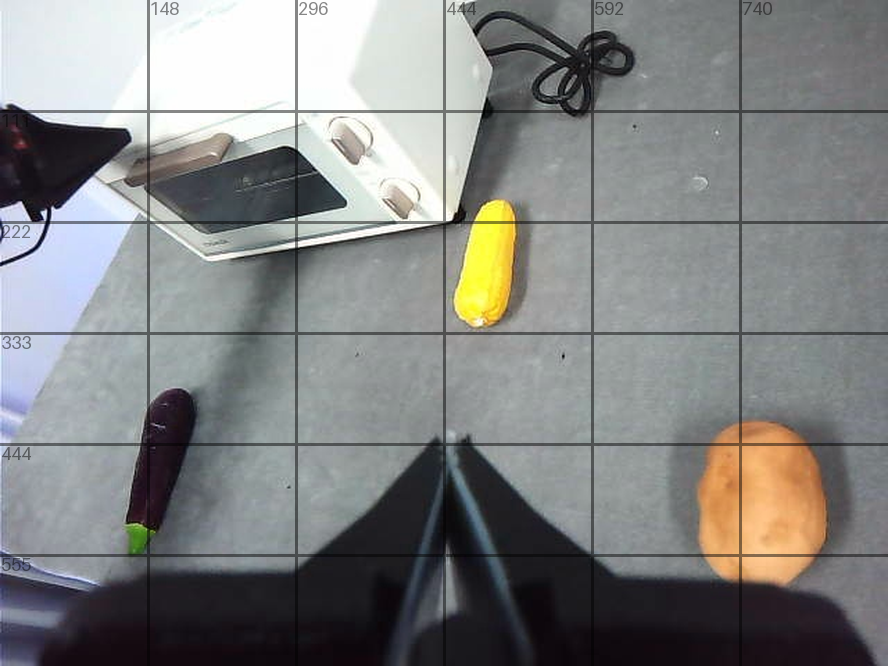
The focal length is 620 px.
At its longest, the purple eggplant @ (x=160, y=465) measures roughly 0.162 meters.
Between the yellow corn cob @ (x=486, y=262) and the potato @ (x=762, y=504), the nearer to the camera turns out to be the potato.
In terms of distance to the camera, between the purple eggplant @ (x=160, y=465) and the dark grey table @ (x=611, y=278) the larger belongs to the purple eggplant.
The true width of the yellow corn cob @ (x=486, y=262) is 0.045 meters.
